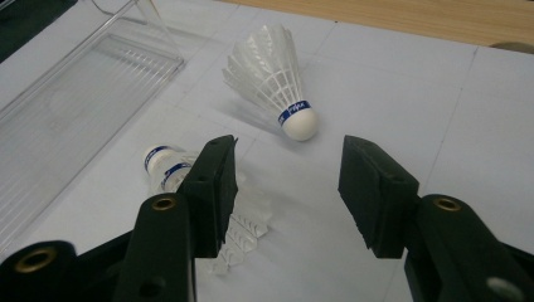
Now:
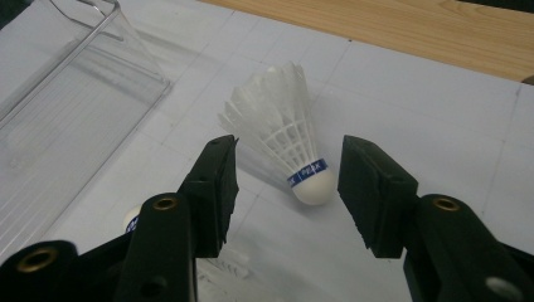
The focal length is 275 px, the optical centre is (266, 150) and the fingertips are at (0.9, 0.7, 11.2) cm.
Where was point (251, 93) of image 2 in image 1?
[248, 47]
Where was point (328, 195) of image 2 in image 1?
[311, 131]
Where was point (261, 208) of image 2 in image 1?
[258, 148]
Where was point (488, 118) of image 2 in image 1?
[450, 73]
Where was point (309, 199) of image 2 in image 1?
[296, 134]
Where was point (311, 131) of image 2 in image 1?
[298, 80]
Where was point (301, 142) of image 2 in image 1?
[289, 86]
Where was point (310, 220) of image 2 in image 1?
[300, 156]
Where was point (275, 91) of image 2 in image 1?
[267, 45]
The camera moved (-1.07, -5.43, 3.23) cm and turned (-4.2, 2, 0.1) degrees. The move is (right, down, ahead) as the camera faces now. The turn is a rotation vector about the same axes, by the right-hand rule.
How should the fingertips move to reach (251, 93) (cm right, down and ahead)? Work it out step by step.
Match in image 1: (248, 47)
Lens distortion: small
With the camera's turn undone = (248, 47) rotated by (4.2, -2, -0.1) degrees = (237, 23)
Parallax in y = 23 - 93 = -70 px
Pixels from centre = 23 - 150 = -127 px
Depth = (focal length * move down - pixels from centre * move ahead) / parallax = (275 * (-5.43) - (-127) * 3.23) / (-70) = (-1493.25 - (-410.21)) / (-70) = -1083.04 / (-70) = 15.5 cm
Right of the camera = (x - centre x) * depth / focal length = (251 - 266) * 15.5 / 275 = -0.8 cm
Down from the camera = (y - centre y) * depth / focal length = (93 - 150) * 15.5 / 275 = -3.2 cm
Offset = (right, down, depth) - fingertips = (-0.8, -3.2, 15.5) - (0.9, 0.7, 11.2) = (-1.7, -3.9, 4.3) cm
Between the fingers? no
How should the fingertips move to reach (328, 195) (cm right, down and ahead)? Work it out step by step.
Match in image 1: (311, 131)
Lens distortion: small
With the camera's turn undone = (311, 131) rotated by (4.2, -2, -0.1) degrees = (301, 111)
Parallax in y = 111 - 195 = -84 px
Pixels from centre = 111 - 150 = -39 px
Depth = (focal length * move down - pixels from centre * move ahead) / parallax = (275 * (-5.43) - (-39) * 3.23) / (-84) = (-1493.25 - (-125.97)) / (-84) = -1367.28 / (-84) = 16.3 cm
Right of the camera = (x - centre x) * depth / focal length = (328 - 266) * 16.3 / 275 = 3.7 cm
Down from the camera = (y - centre y) * depth / focal length = (195 - 150) * 16.3 / 275 = 2.7 cm
Offset = (right, down, depth) - fingertips = (3.7, 2.7, 16.3) - (0.9, 0.7, 11.2) = (2.8, 2.0, 5.1) cm
Between the fingers? no
